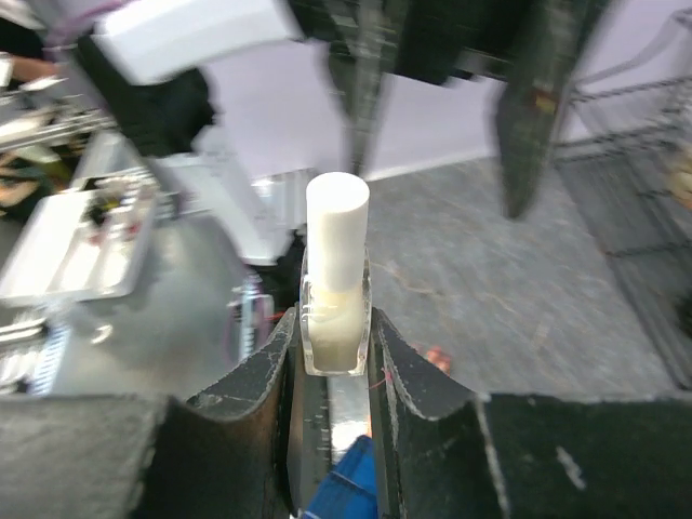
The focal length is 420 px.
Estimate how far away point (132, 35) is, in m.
0.333
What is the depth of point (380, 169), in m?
0.862
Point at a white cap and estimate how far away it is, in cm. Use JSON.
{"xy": [337, 197], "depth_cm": 10.3}
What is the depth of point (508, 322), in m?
0.618
